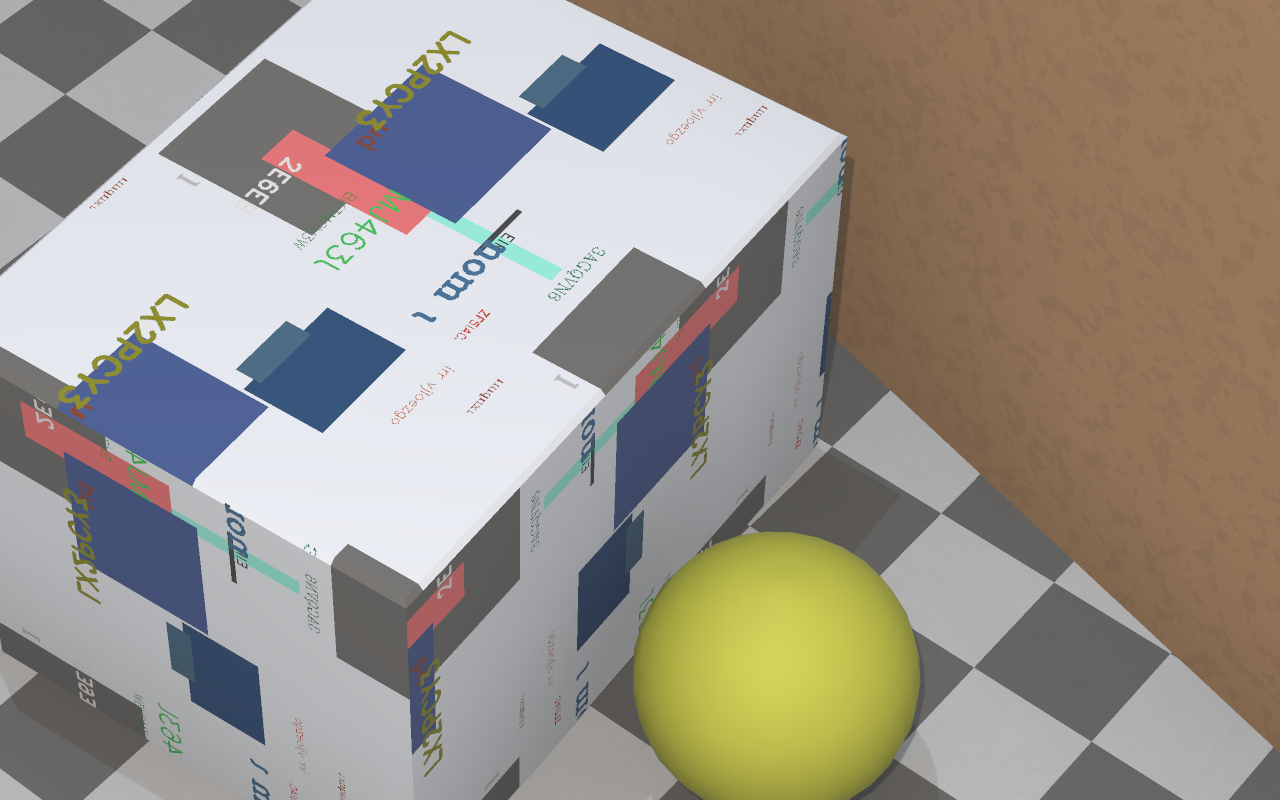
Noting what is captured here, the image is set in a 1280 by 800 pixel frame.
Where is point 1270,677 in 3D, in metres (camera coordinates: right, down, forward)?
(0.089, 0.039, 0.498)

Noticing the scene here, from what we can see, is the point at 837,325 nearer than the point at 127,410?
No

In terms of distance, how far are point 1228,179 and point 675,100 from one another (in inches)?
3.28

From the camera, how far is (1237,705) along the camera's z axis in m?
0.509

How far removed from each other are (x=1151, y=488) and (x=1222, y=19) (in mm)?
87

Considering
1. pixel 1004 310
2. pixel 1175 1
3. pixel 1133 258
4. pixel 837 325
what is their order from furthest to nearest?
pixel 837 325 → pixel 1004 310 → pixel 1133 258 → pixel 1175 1

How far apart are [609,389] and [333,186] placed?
5.2 cm

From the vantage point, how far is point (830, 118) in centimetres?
52.6

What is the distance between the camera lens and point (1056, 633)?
20.41 inches

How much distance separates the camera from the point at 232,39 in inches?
23.55

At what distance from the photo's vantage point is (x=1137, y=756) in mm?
504

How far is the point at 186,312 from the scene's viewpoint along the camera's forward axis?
18.30 inches

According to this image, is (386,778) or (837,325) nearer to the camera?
(386,778)

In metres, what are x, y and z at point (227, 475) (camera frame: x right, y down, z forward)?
(-0.052, 0.010, 0.447)

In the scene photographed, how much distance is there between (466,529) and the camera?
442 mm

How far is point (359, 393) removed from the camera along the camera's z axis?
45.6 centimetres

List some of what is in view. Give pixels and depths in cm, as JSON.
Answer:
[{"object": "ball", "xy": [776, 671], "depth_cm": 46.7}]

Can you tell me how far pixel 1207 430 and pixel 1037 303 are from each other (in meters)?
0.034
